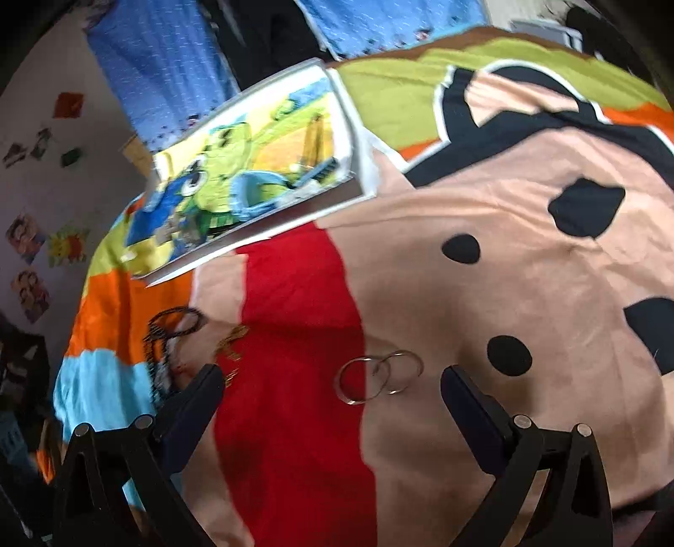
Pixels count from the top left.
Can you measure the point at column 315, row 409 to the tray at column 270, row 227, in m? A rough figure will do. Reply in plain English.
roughly 0.18 metres
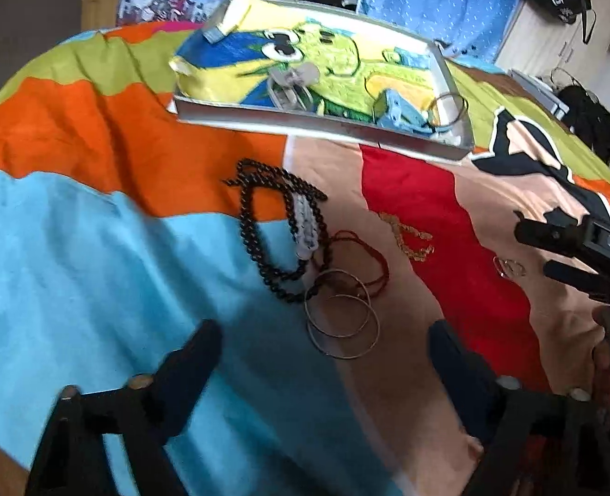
Can you measure the cartoon-lined tray at column 321, row 128 to the point at column 185, row 434, in m? A rough figure will do. Reply in plain English.
roughly 0.28 metres
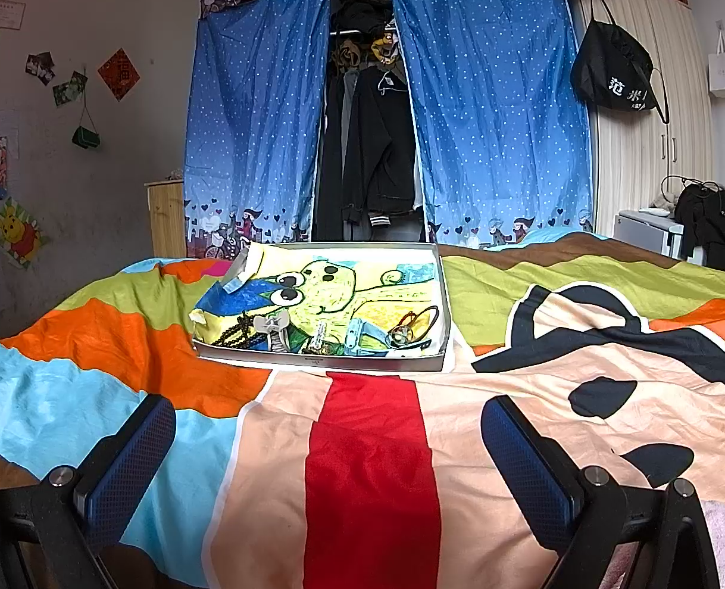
Can you measure the grey clip at column 272, row 323 to the point at column 86, row 37, in m? A rough figure will do. Reply in plain English.
roughly 2.64 metres
